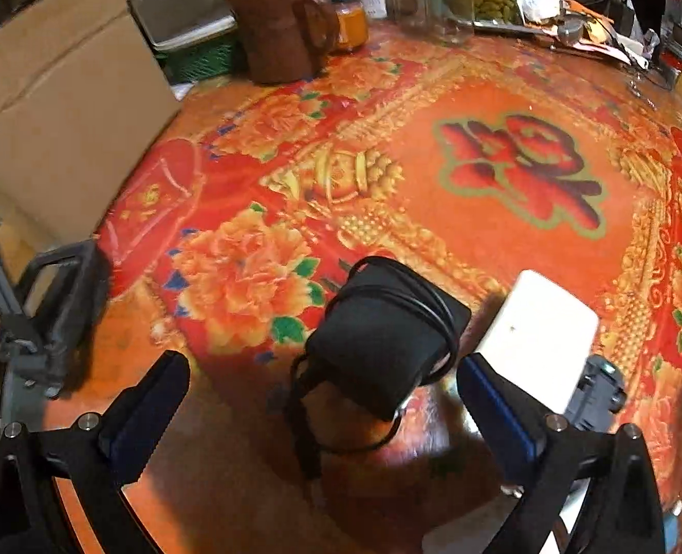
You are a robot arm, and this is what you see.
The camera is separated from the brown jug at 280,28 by 22.4 centimeters.
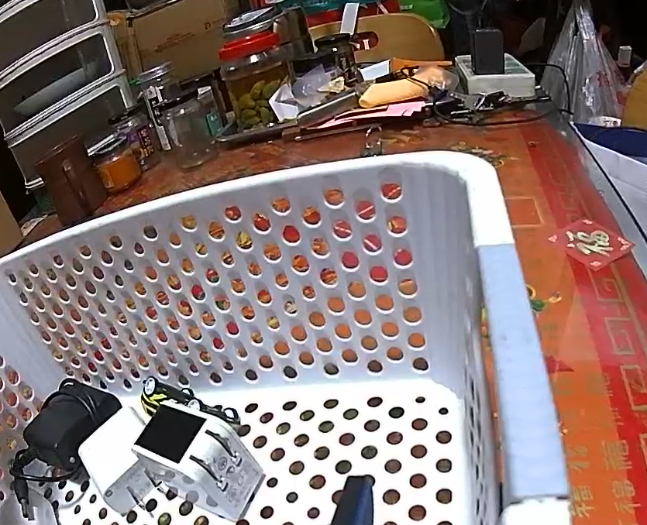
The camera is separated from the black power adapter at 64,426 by 23.6 centimeters.
